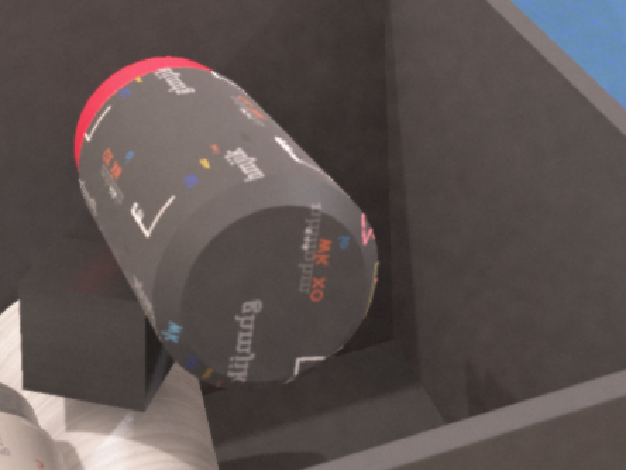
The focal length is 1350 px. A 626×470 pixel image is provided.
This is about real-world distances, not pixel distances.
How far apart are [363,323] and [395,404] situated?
4.1 cm

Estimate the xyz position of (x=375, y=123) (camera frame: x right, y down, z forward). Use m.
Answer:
(0.025, -0.045, 0.547)

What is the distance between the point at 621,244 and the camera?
38.1 cm

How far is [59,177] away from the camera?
0.51 metres

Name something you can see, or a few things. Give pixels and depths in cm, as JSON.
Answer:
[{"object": "block", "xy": [88, 329], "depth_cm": 42.1}]

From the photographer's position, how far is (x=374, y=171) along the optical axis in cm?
56.2

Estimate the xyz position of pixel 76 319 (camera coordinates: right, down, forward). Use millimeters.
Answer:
(-74, 27, 421)

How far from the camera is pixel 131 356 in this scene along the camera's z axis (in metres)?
0.42

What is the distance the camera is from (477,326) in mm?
511

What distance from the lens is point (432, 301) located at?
1.819 ft

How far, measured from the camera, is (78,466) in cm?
44.2

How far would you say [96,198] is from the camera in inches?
15.77
